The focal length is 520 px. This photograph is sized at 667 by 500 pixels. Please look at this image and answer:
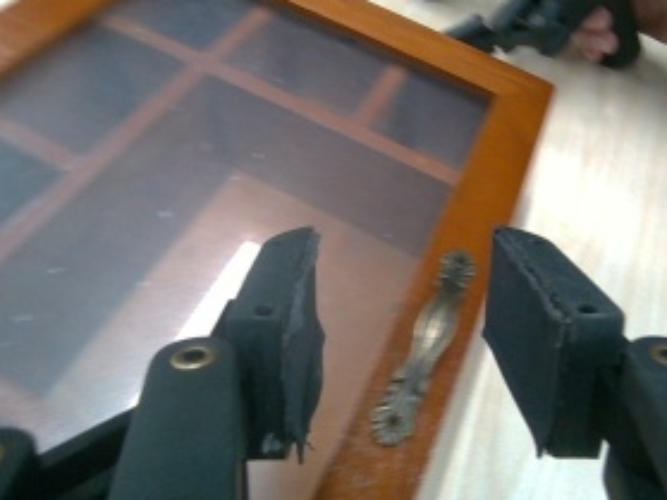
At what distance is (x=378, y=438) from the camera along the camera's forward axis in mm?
127

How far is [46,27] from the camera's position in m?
0.195

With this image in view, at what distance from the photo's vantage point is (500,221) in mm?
171

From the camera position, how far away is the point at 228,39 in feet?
0.714

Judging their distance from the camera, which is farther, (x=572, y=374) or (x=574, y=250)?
(x=574, y=250)

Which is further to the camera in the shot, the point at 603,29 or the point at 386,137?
the point at 603,29

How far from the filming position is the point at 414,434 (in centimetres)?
12.8

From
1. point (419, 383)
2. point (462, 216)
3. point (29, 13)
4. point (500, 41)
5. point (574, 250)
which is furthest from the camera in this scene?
point (500, 41)

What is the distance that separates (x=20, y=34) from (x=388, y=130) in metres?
0.140

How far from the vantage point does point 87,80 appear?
0.193 meters

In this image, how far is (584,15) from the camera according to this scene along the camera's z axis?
0.263 meters

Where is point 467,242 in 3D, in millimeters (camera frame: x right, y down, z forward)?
(43, -2, 165)

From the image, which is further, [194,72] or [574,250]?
[574,250]

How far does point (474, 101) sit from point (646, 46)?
9.12 inches

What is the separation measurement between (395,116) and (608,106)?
180 millimetres

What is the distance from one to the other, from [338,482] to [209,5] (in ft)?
0.645

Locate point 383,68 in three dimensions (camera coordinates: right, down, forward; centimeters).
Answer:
(2.2, -7.8, 21.9)

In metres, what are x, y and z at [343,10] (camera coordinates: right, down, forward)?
(0.004, -0.105, 0.224)

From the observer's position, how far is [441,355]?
141 millimetres

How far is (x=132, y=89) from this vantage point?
197 millimetres

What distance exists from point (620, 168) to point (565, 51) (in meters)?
0.102

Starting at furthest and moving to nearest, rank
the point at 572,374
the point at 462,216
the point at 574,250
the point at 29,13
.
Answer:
the point at 574,250, the point at 29,13, the point at 462,216, the point at 572,374
